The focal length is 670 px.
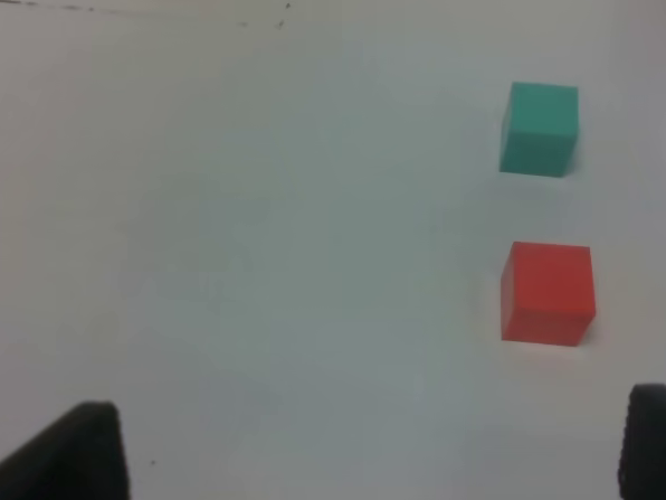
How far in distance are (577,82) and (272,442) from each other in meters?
0.314

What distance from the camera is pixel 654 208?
0.397 meters

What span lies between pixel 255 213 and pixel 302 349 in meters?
0.096

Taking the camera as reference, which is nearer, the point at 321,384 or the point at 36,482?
the point at 36,482

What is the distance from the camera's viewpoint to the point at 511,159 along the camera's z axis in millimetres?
411

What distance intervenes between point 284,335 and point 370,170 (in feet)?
0.407

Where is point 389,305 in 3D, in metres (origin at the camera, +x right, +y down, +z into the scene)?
(0.031, 0.031, 0.366)

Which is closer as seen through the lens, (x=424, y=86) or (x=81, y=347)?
(x=81, y=347)

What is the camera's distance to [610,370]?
13.43 inches

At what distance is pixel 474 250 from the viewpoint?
1.265 ft

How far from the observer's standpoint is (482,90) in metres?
0.458

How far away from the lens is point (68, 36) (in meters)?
0.502

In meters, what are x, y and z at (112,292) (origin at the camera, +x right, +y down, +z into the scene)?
(-0.122, 0.024, 0.377)

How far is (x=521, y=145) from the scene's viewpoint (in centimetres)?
40.3

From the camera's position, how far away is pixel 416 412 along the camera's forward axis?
332mm

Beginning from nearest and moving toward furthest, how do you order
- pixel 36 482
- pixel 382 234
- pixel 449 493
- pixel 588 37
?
1. pixel 36 482
2. pixel 449 493
3. pixel 382 234
4. pixel 588 37

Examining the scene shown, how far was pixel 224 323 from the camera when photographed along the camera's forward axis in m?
0.363

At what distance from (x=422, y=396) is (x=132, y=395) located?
0.479 ft

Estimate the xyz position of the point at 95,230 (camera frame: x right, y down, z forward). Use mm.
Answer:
(-140, -11, 401)

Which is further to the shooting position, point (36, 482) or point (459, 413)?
point (459, 413)

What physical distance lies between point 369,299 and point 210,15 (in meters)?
0.271

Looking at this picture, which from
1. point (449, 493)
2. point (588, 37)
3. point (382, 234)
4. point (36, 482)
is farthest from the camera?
point (588, 37)

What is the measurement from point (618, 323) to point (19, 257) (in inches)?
13.15
